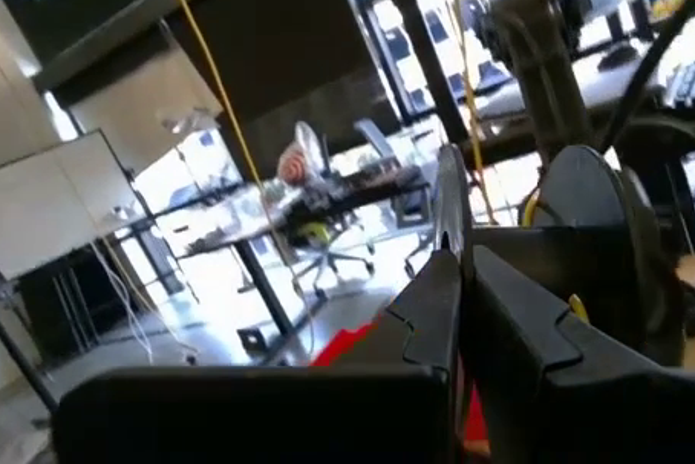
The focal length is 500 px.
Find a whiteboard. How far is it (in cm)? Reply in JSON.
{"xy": [37, 204], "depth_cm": 348.9}
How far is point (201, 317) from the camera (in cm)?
396.7
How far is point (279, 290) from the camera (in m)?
3.521
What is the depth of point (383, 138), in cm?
330.2
